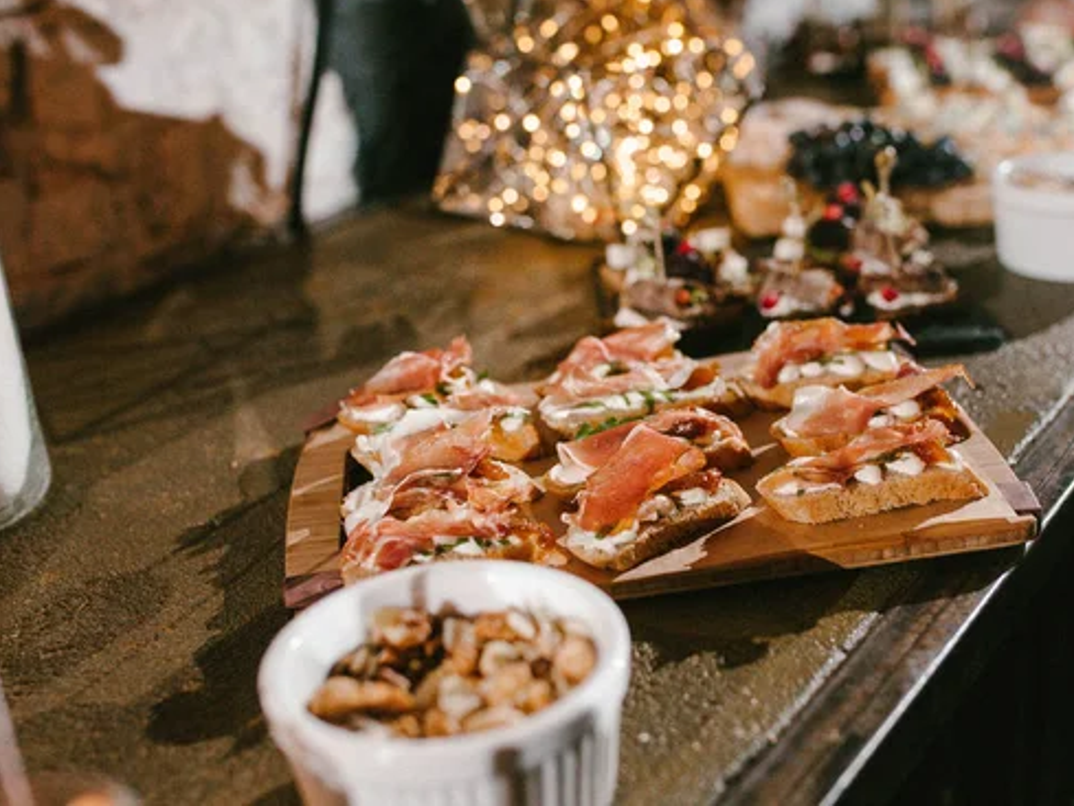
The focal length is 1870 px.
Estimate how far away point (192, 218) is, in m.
1.195
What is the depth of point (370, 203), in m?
1.353
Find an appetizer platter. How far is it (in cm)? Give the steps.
Position in the image: (655, 464)
Opposite edges: (299, 477), (991, 451)
Size in pixels = sqrt((991 - 299)^2 + (477 - 451)^2) = 692 px
Physical size ≈ 28.8 cm
Depth = focal length * physical size / size in pixels = 1870 * 28.8 / 692 = 77.8 cm
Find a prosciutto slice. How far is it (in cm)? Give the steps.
Position in the image: (438, 534)
Opposite edges: (343, 550), (550, 532)
Size in pixels = sqrt((550 - 343)^2 + (550 - 532)^2) = 208 px
Physical size ≈ 8.1 cm
Depth = focal length * physical size / size in pixels = 1870 * 8.1 / 208 = 72.8 cm
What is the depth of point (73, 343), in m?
1.079
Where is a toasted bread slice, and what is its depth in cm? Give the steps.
Position in the image: (868, 495)
Opposite edges: (767, 501), (982, 484)
Size in pixels = sqrt((982 - 767)^2 + (501 - 484)^2) = 216 px
Physical size ≈ 8.6 cm
Depth = focal length * physical size / size in pixels = 1870 * 8.6 / 216 = 74.5 cm
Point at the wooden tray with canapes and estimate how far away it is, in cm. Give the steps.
Position in the image: (712, 552)
Opposite edges: (291, 519), (1035, 525)
Size in pixels = sqrt((1035 - 291)^2 + (525 - 519)^2) = 744 px
Physical size ≈ 29.3 cm
Depth = focal length * physical size / size in pixels = 1870 * 29.3 / 744 = 73.6 cm
